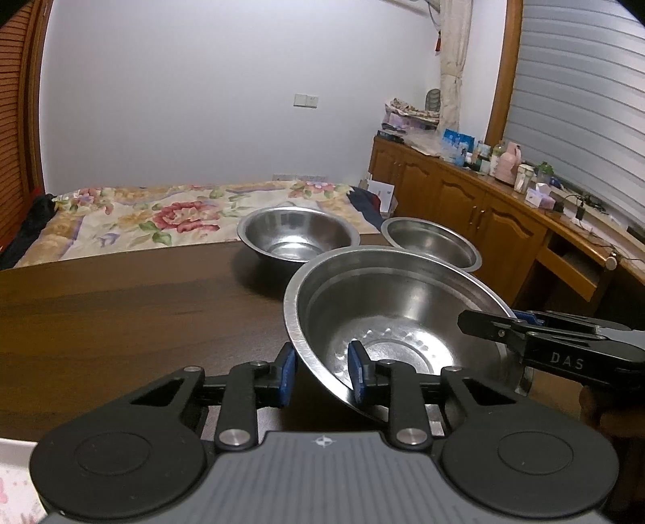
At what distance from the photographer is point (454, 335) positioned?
0.735 ft

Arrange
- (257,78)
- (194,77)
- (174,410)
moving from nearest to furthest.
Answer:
1. (174,410)
2. (194,77)
3. (257,78)

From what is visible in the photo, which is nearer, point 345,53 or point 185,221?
point 185,221

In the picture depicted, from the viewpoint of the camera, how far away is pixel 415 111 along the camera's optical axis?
1861 mm

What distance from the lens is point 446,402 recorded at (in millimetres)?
81

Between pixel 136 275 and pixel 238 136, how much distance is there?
6.108 ft

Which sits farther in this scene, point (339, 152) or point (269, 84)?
point (339, 152)

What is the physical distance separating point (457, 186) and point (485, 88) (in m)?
0.871

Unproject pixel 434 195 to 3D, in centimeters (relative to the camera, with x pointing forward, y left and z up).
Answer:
(162.1, -63.9, 48.6)

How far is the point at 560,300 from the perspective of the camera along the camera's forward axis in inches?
44.97

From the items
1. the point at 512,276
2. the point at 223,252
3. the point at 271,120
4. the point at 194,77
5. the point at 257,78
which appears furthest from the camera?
the point at 271,120

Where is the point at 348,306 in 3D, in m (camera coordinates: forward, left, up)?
(0.233, -0.018, -0.022)

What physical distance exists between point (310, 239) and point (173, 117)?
6.053 ft

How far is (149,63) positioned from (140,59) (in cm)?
7.8

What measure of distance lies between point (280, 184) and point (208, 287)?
3.862ft

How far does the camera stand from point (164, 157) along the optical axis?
1.697 m

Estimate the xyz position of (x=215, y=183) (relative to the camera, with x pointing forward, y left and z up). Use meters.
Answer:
(1.947, 0.781, 0.678)

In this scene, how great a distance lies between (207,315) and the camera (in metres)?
0.248

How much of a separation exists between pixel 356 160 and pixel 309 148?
15.94 inches

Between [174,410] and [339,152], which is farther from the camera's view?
[339,152]

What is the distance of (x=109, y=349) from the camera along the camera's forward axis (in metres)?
0.192

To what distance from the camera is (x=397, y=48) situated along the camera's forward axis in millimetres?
1746

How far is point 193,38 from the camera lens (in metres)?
1.294
